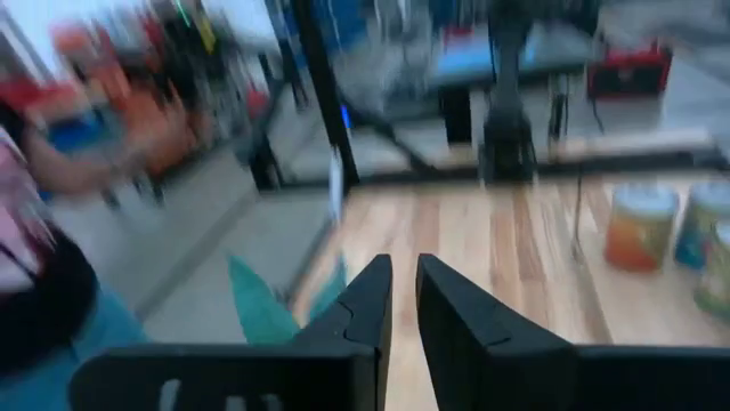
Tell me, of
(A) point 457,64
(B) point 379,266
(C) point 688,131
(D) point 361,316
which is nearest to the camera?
(D) point 361,316

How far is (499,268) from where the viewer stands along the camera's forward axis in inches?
24.02

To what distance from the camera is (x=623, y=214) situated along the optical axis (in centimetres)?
44.9

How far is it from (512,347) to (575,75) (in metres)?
1.166

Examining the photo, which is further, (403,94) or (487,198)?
(403,94)

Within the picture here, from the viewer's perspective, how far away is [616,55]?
9.662ft

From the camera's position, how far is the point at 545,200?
741 millimetres

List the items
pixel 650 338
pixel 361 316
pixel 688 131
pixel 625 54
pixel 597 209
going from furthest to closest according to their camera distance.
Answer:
pixel 625 54, pixel 688 131, pixel 597 209, pixel 650 338, pixel 361 316

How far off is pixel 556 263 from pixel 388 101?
2.750 ft

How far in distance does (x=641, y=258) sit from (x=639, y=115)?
3.059 m

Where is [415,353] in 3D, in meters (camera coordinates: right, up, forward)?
(0.063, -0.199, 0.509)

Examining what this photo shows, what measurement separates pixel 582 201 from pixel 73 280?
0.879 metres

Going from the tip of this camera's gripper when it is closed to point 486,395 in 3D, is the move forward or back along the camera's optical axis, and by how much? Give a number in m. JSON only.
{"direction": "back", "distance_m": 0.052}

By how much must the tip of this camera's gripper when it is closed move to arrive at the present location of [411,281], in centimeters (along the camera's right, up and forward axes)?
(5.9, -10.5, 51.8)

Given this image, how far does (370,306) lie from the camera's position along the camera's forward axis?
0.072 meters

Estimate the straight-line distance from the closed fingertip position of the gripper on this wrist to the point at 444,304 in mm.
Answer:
34

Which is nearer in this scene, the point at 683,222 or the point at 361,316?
the point at 361,316

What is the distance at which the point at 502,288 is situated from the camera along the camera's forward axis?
574 millimetres

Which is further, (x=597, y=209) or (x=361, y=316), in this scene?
(x=597, y=209)

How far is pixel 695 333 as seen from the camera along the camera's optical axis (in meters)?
0.403

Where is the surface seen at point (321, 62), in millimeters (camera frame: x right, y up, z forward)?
(-103, 308, 775)

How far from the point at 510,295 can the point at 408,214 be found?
0.299 m

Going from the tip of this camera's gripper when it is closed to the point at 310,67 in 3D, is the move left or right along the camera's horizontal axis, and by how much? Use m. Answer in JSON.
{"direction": "left", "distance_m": 0.136}

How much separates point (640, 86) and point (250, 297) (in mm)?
3682

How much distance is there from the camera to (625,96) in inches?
121.04

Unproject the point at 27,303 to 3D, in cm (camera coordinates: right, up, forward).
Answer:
(-44.8, -12.3, 47.9)

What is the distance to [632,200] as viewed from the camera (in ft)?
1.522
